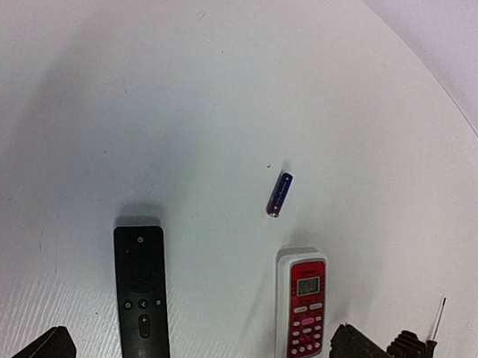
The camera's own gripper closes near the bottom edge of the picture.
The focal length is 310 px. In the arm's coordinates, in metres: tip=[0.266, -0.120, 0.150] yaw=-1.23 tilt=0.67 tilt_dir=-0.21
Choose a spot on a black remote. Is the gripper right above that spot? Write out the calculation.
Black remote: pixel (143, 310)
Going straight down, the gripper lands at: (132, 282)
Offset right in the picture ≈ 0.008 m
Offset up in the picture ≈ -0.023 m
Picture right, in the arm's axes = (cos(yaw), sin(yaw)) = (cos(-1.23), sin(-1.23)) = (0.334, -0.942)
Picture up, in the arm's axes = (-sin(yaw), cos(yaw)) = (0.942, 0.334)
Move = offset right × picture right + offset up × picture up = 0.008 × (0.334, -0.942) + (-0.023) × (0.942, 0.334) = (-0.019, -0.015) m
New position = tip + move = (0.266, -0.120) + (-0.019, -0.015) = (0.247, -0.135) m
Length of the move = √((-0.019)² + (-0.015)²) = 0.024 m
Lined up (within 0.02 m)? 0.024 ≥ 0.02, so no
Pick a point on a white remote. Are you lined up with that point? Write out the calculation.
White remote: pixel (304, 315)
Going straight down, the gripper lands at: (132, 282)
Offset right in the picture ≈ 0.157 m
Offset up in the picture ≈ -0.044 m
Picture right, in the arm's axes = (cos(yaw), sin(yaw)) = (cos(-1.23), sin(-1.23)) = (0.334, -0.942)
Picture up, in the arm's axes = (-sin(yaw), cos(yaw)) = (0.942, 0.334)
Move = offset right × picture right + offset up × picture up = 0.157 × (0.334, -0.942) + (-0.044) × (0.942, 0.334) = (0.011, -0.163) m
New position = tip + move = (0.266, -0.120) + (0.011, -0.163) = (0.277, -0.283) m
Length of the move = √(0.011² + (-0.163)²) = 0.163 m
Lined up (within 0.02 m)? 0.163 ≥ 0.02, so no
